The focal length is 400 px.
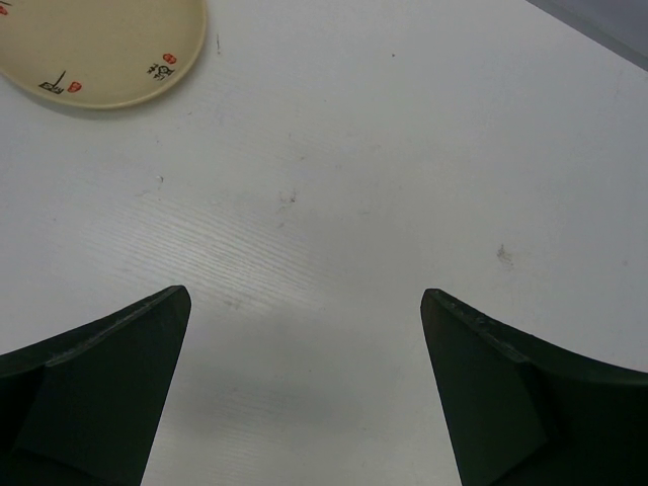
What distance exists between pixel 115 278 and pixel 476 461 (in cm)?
24.5

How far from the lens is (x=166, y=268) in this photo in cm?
27.4

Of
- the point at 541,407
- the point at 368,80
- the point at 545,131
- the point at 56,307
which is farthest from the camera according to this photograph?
the point at 545,131

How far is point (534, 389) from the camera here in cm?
7.2

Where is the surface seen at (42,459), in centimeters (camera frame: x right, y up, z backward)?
(-5.2, -3.9, -7.3)

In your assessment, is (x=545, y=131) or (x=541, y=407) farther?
(x=545, y=131)

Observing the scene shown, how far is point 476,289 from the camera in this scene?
13.15 inches

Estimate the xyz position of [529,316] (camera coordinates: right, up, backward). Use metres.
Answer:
(0.183, -0.059, -0.344)

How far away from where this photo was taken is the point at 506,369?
0.083m

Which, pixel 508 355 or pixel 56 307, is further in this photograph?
pixel 56 307

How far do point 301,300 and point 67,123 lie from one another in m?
0.205

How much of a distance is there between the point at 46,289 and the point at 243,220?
0.136m

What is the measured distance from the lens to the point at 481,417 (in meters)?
0.096

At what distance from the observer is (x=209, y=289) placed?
280mm

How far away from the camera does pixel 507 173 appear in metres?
0.357

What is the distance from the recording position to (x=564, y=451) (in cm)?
6.5

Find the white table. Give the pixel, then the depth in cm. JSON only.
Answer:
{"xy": [334, 182], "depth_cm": 31.3}

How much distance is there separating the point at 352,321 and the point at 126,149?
8.14 inches
